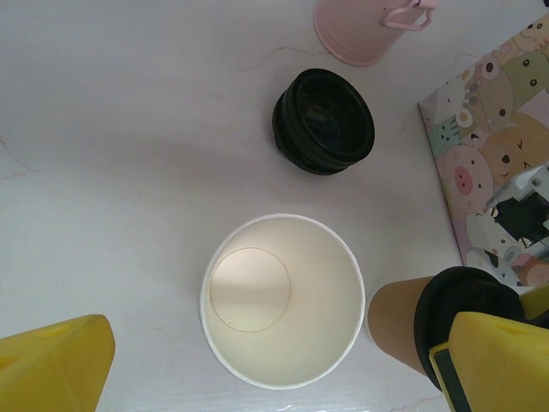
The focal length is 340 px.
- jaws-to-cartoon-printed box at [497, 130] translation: 19 centimeters to the right, 1 centimeter up and 22 centimeters forward
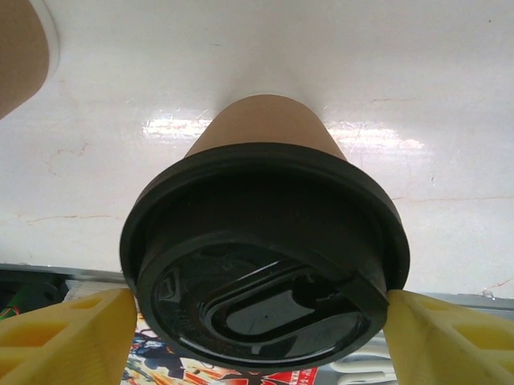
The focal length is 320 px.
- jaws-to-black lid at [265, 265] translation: 0 centimeters to the right, 2 centimeters up and 1 centimeter back
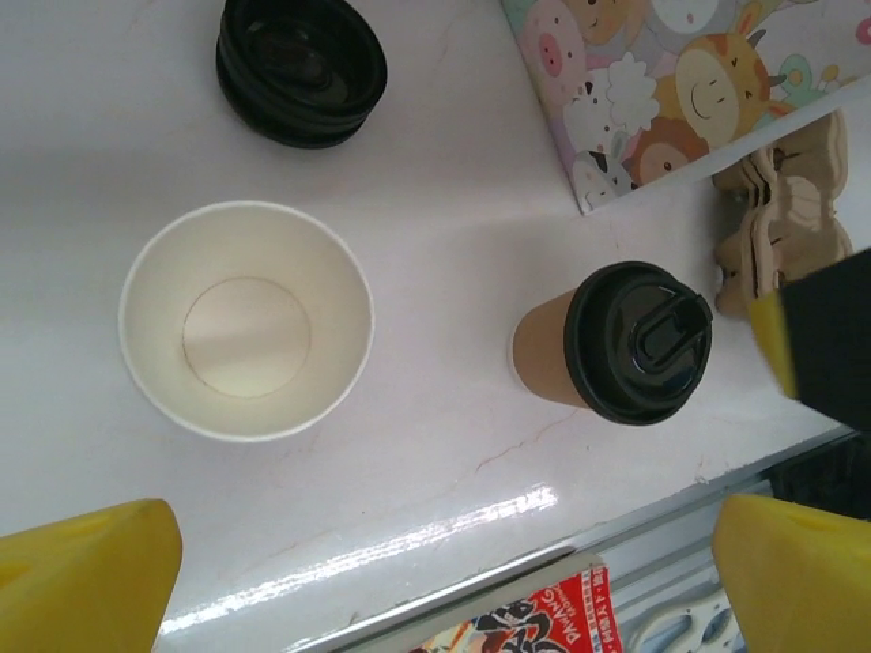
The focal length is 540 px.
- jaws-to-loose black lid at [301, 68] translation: 8 centimeters to the left, 7 centimeters up and 26 centimeters forward
